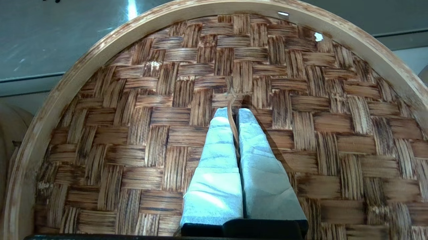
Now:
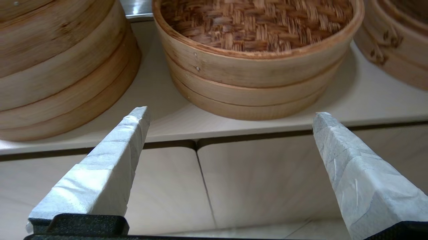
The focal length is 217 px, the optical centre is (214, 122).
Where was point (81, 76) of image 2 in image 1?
out of view
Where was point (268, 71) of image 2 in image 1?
out of view
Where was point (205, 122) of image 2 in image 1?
out of view
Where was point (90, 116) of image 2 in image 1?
out of view
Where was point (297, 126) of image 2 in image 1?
out of view
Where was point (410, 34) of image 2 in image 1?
out of view
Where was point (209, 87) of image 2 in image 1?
out of view
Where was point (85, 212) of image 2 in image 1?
on the gripper
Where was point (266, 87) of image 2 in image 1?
out of view
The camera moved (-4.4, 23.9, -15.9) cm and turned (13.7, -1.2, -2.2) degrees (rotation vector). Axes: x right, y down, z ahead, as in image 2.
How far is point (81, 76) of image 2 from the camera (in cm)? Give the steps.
Same point in image 1: out of view, so can't triangulate
Estimated depth ≈ 26.5 cm
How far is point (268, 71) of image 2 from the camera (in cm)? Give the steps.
Same point in image 1: out of view, so can't triangulate
Estimated depth ≈ 24.6 cm
